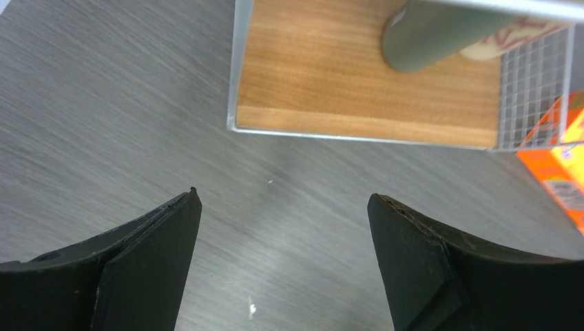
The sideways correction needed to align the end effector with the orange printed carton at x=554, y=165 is 295 mm right.
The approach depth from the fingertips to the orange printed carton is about 128 mm.
